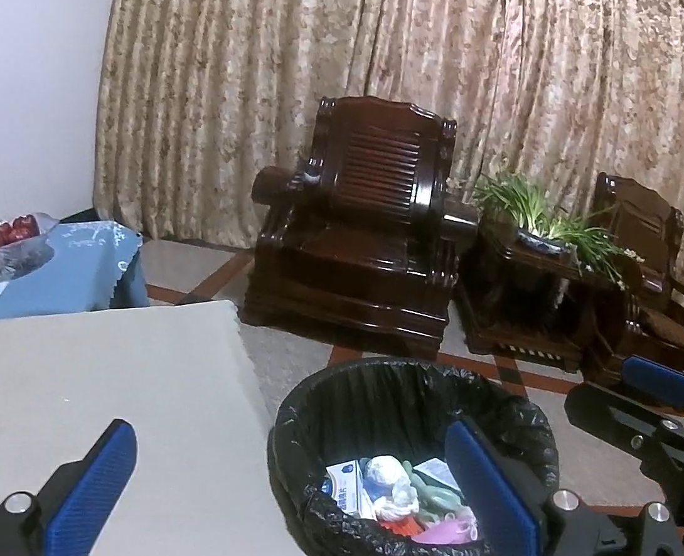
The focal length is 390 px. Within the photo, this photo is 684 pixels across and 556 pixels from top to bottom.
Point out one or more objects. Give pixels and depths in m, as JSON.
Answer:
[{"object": "black plastic bag", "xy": [354, 548], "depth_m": 0.259}, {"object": "beige-clothed table", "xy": [9, 417], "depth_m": 0.313}]

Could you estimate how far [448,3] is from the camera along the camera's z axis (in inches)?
64.47

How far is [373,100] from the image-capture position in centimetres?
180.9

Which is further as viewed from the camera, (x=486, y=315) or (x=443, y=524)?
(x=486, y=315)

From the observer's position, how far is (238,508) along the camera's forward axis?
0.311 meters

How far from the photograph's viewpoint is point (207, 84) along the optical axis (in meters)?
1.985

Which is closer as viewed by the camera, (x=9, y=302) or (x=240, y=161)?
(x=9, y=302)

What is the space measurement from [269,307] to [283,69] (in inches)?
53.96

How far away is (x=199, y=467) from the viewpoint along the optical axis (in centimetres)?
34.4

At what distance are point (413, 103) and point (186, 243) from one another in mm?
1570

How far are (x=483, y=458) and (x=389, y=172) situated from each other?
1.850 metres

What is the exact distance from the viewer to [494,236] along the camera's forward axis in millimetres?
1627

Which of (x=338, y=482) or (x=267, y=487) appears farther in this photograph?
(x=338, y=482)

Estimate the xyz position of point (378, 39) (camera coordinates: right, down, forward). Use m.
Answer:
(0.229, -1.258, 1.747)

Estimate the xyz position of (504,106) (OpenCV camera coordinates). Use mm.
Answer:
(880, -906, 1768)

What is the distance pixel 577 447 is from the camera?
113.7cm

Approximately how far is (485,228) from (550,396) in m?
0.821

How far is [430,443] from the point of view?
534mm
